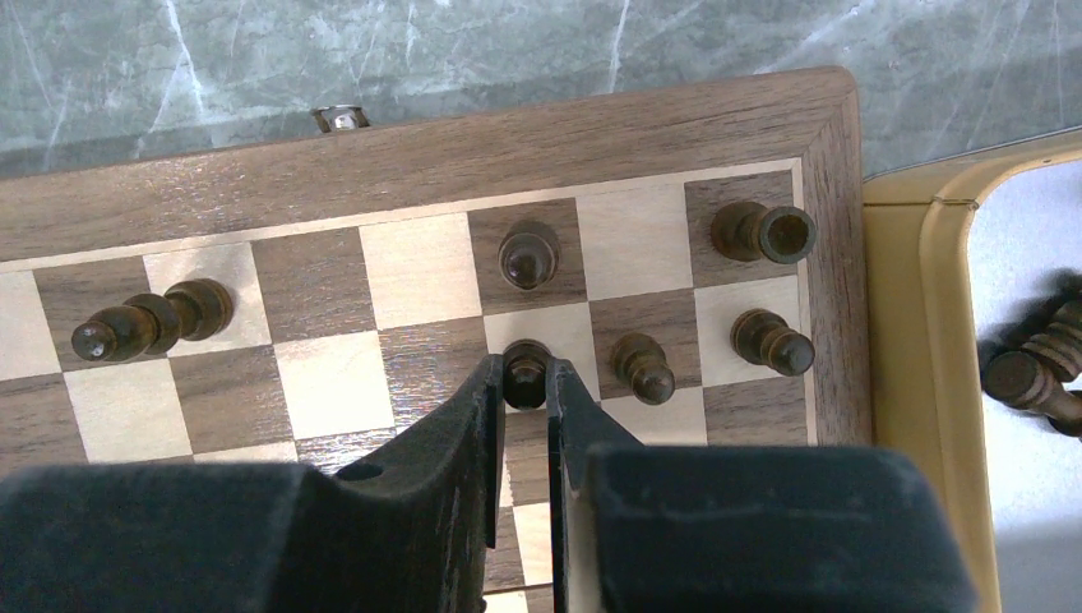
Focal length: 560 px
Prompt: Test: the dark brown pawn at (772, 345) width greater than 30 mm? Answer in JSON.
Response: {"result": false}

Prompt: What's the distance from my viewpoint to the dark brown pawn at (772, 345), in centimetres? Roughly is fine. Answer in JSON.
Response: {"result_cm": 14}

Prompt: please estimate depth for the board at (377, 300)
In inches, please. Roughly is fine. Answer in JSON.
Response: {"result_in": 6}

